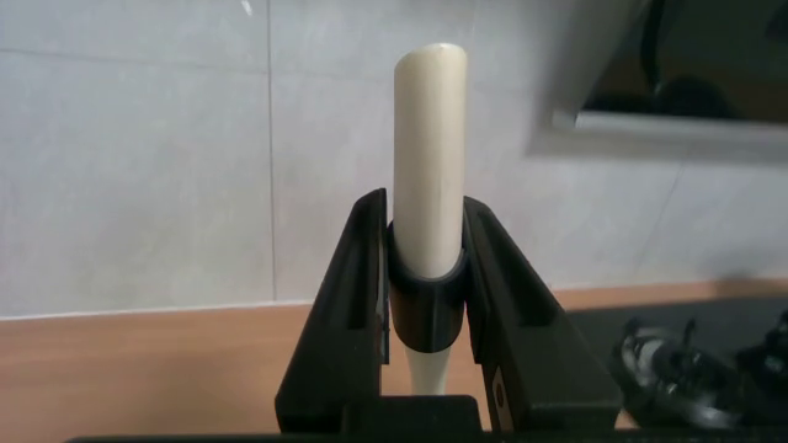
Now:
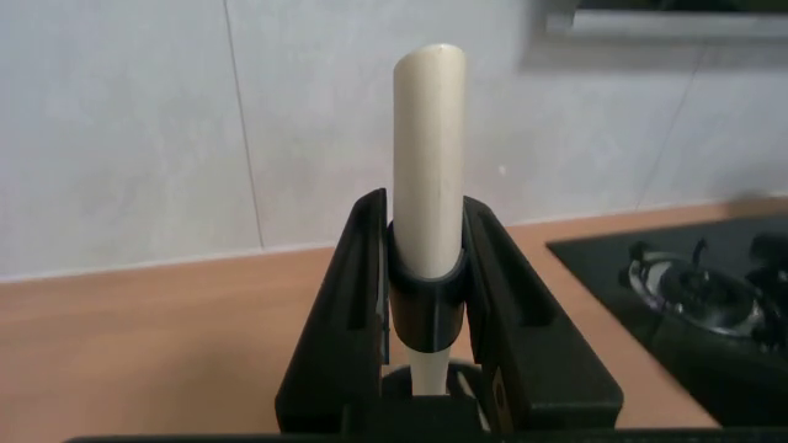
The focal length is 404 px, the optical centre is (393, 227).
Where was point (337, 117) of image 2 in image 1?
[358, 185]
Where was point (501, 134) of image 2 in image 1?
[507, 208]
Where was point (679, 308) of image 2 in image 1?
[670, 387]
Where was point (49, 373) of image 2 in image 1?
[68, 415]
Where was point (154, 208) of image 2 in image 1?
[178, 256]
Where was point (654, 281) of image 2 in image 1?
[646, 357]
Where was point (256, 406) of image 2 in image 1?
out of view
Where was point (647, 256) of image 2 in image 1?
[640, 332]
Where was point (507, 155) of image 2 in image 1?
[511, 227]
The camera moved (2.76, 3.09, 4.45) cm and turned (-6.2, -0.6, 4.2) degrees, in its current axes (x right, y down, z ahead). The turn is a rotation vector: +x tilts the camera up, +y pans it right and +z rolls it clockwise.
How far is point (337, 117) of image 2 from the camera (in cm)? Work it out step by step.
In image 1: (358, 185)
Lens distortion: small
Corrected for the turn = (358, 185) rotated by (6.2, 0.6, -4.2) degrees = (357, 143)
Disparity in y = 143 - 117 = 26 px
Pixels from centre = 143 - 227 = -84 px
Depth = (focal length * move down - pixels from centre * move ahead) / disparity = (404 * 3.09 - (-84) * 4.45) / 26 = (1248.36 - (-373.8)) / 26 = 1622.16 / 26 = 62.4 cm
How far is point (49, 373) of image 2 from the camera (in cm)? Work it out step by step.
In image 1: (68, 415)
Lens distortion: small
Corrected for the turn = (68, 415) rotated by (6.2, 0.6, -4.2) degrees = (102, 384)
Disparity in x = 102 - 49 = 53 px
Pixels from centre = 102 - 393 = -291 px
Depth = (focal length * move right - pixels from centre * move ahead) / disparity = (404 * 2.76 - (-291) * 4.45) / 53 = (1115.04 - (-1294.95)) / 53 = 2409.99 / 53 = 45.5 cm
